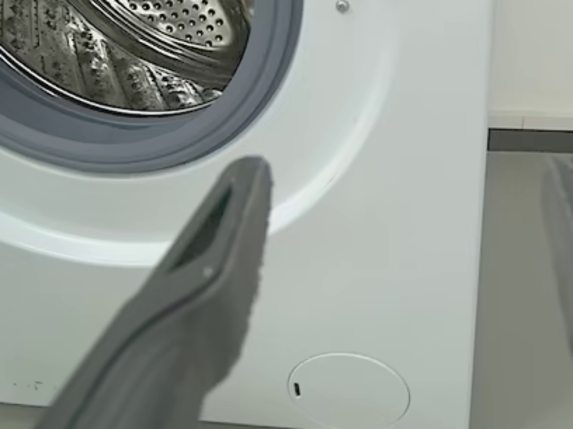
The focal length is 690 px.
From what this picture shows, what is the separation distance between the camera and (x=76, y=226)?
0.634 meters

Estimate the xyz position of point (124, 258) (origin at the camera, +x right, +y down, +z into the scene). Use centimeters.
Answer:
(-13.6, 3.6, 62.7)

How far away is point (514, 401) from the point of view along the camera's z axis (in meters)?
0.740

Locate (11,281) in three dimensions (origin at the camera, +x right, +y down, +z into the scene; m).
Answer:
(-0.241, 0.057, 0.671)

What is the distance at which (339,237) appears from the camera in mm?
554

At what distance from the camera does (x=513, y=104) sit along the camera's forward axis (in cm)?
107.4

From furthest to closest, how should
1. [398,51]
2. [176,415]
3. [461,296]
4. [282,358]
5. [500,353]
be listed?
[500,353] → [282,358] → [461,296] → [398,51] → [176,415]

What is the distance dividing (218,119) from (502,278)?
50.9 centimetres

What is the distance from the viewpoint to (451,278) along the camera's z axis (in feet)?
1.817

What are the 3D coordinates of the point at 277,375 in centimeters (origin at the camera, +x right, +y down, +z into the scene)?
(-0.7, 14.8, 67.2)

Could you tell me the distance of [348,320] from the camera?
60.7cm

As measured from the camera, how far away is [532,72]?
103.6cm

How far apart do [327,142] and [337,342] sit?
0.198 m

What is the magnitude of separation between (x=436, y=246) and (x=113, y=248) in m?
0.277

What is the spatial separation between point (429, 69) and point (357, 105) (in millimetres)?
67

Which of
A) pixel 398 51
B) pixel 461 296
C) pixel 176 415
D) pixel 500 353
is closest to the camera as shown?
pixel 176 415

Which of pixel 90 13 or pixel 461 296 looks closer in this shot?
pixel 461 296

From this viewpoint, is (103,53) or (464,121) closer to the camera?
(464,121)

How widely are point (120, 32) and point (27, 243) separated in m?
0.347

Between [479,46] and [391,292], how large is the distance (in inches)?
9.04

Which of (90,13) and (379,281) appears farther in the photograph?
(90,13)

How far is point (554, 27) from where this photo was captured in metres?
0.987

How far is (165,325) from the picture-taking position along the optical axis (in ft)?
0.287
